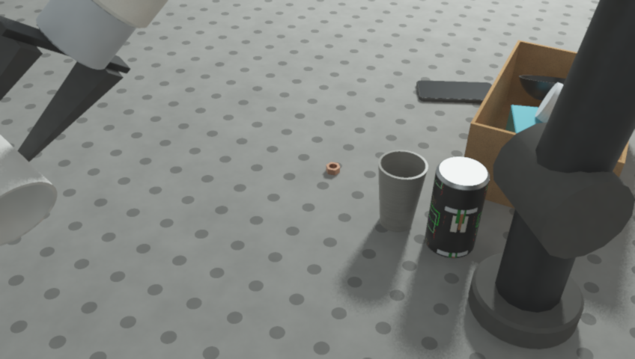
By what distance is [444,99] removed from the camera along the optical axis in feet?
3.781

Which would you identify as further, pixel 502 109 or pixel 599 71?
pixel 502 109

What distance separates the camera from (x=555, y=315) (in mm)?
720

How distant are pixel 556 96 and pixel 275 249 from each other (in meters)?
0.456

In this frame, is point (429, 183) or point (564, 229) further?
point (429, 183)

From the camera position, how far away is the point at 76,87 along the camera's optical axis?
0.504 metres

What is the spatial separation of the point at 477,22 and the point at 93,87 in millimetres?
1118

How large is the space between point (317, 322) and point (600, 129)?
1.228 feet

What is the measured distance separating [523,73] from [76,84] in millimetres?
831

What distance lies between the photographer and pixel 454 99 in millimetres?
1152

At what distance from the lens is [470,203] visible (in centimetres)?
77.7

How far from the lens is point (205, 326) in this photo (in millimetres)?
741

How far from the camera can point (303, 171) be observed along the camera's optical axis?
3.224ft

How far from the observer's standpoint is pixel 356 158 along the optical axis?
3.326ft

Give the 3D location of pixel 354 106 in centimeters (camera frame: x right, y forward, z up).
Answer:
(6.6, 113.9, 13.0)

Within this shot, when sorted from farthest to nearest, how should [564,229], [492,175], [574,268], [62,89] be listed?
[492,175] → [574,268] → [564,229] → [62,89]

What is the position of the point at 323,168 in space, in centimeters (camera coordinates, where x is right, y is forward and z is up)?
(0.9, 99.0, 1.7)
